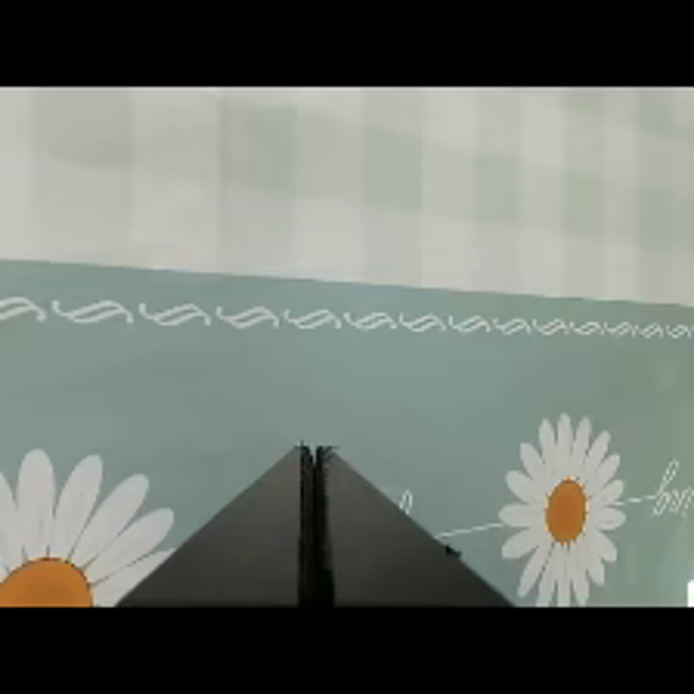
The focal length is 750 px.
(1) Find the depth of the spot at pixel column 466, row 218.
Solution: About 409mm
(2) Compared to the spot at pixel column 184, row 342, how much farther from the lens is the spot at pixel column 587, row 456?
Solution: About 155mm
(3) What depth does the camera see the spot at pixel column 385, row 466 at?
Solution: About 378mm
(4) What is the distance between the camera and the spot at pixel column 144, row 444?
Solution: About 305mm
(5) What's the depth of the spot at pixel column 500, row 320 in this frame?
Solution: About 426mm
